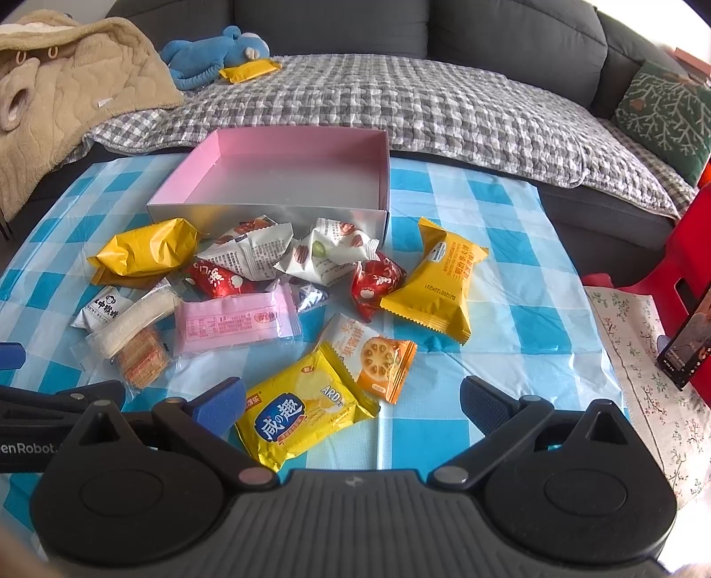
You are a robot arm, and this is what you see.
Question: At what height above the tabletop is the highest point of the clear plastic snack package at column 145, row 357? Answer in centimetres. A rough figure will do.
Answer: roughly 2 centimeters

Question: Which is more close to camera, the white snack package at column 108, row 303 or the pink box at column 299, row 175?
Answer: the white snack package

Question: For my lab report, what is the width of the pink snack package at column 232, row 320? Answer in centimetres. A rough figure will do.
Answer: roughly 4 centimeters

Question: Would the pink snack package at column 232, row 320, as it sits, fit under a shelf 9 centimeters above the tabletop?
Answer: yes

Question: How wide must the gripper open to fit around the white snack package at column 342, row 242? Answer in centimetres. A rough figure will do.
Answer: roughly 5 centimeters

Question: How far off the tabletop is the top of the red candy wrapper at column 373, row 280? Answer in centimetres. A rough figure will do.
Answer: roughly 3 centimeters

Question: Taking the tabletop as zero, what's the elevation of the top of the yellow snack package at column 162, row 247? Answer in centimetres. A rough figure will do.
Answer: roughly 5 centimeters

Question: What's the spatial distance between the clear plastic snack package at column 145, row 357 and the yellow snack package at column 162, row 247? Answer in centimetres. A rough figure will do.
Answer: roughly 10 centimeters

